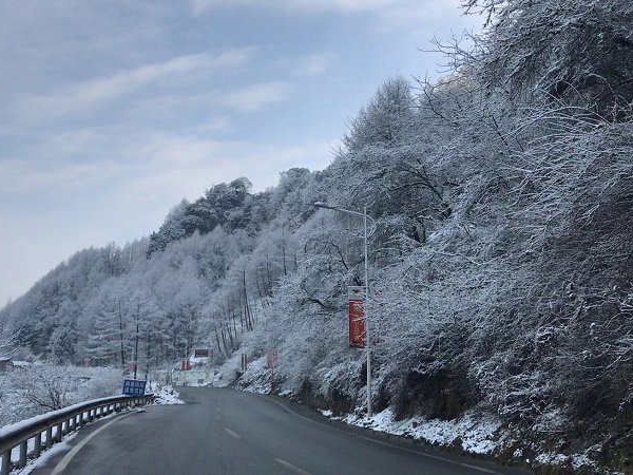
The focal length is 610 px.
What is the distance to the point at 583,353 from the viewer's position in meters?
9.50

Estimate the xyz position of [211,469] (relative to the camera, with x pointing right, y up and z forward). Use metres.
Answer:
(-1.68, -3.70, 9.69)

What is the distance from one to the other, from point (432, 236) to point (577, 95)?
7791 mm

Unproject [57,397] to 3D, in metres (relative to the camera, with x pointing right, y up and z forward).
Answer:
(-11.41, -7.04, 26.63)

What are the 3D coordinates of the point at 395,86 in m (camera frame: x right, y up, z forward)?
(3.90, 7.51, 30.23)

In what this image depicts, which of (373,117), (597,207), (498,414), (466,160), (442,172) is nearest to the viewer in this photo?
(597,207)

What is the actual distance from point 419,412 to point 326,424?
18.6 ft

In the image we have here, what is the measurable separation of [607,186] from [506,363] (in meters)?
5.79

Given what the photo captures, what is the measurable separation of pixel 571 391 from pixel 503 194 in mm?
5680

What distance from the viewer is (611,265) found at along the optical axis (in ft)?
30.7

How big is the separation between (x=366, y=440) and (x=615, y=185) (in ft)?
34.5

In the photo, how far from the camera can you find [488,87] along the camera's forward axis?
12707 millimetres

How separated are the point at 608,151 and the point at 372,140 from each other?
20.3 meters

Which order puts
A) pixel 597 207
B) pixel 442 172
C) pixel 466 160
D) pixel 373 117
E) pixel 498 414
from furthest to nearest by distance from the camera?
pixel 373 117, pixel 442 172, pixel 466 160, pixel 498 414, pixel 597 207

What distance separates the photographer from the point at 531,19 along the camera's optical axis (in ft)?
35.0

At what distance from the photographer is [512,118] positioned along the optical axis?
1419 centimetres

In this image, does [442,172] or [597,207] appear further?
[442,172]

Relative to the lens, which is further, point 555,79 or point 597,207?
point 555,79

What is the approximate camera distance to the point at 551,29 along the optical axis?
10.3 m

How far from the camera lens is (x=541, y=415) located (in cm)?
1174

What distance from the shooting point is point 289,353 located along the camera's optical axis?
39.3 meters

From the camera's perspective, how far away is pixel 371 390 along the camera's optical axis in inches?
936
